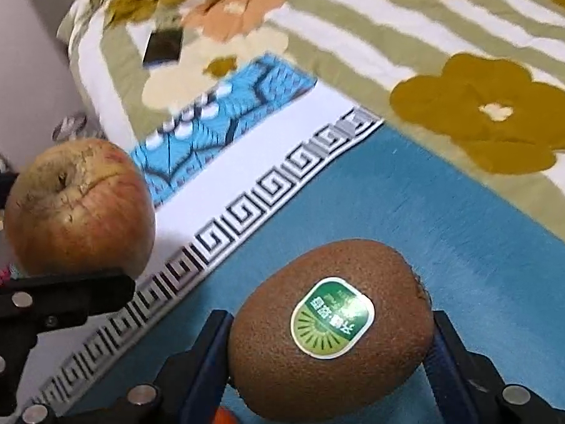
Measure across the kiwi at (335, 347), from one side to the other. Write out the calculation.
Actual span ~ 4.5 cm
Opposite edges: (285, 266), (370, 403)
Apparent span = sqrt((370 - 285)**2 + (403 - 266)**2) = 161 px
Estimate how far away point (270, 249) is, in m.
0.214
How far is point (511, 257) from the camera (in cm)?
19.7
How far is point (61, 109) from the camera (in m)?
1.013
